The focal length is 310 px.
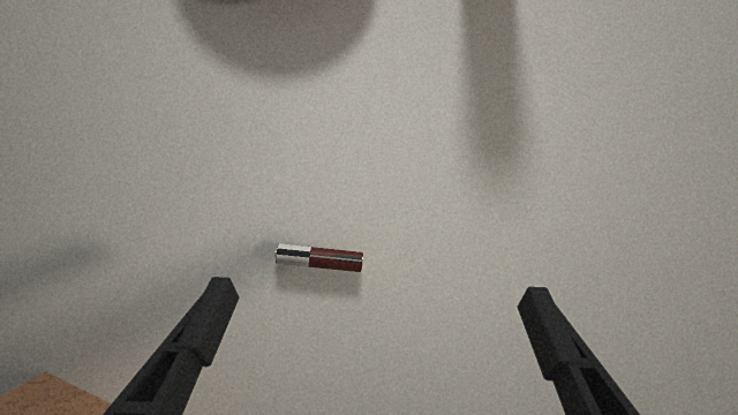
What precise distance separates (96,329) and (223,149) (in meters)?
0.11

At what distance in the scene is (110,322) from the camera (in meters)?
0.16

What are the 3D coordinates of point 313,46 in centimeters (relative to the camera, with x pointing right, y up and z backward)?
(-3.0, 8.7, -16.4)

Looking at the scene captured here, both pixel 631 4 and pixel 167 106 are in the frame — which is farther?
pixel 631 4

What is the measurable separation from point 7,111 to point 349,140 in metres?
0.17

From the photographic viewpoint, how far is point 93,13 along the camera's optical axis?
0.510 feet

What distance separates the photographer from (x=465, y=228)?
171 mm

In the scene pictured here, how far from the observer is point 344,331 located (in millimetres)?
166

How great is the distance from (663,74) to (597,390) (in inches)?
7.81

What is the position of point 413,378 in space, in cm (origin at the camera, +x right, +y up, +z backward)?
(2.5, -9.5, -16.9)

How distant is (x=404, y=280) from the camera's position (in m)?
0.17

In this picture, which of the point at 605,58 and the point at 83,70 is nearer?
the point at 83,70

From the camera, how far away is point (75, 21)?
155 millimetres

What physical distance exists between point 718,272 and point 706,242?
20 mm

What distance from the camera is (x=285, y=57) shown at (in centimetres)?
16.3

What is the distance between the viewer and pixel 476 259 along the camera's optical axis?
0.17m
